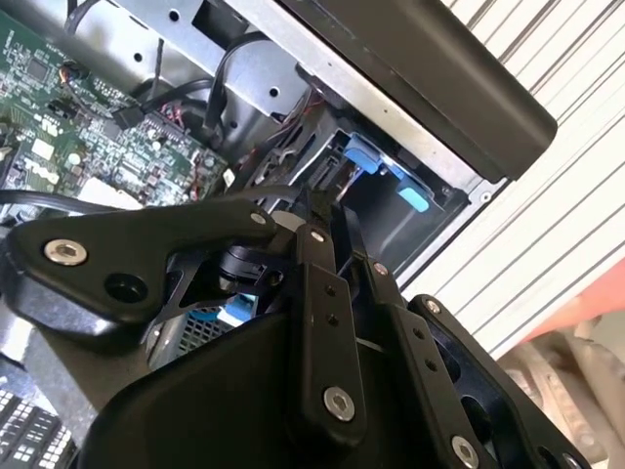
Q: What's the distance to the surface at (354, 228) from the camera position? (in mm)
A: 141 mm
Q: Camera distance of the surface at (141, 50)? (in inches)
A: 11.1 in
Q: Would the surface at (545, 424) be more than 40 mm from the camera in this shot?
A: yes
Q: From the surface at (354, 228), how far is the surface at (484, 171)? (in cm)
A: 7.0 cm
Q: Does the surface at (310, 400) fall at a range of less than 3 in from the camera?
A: yes
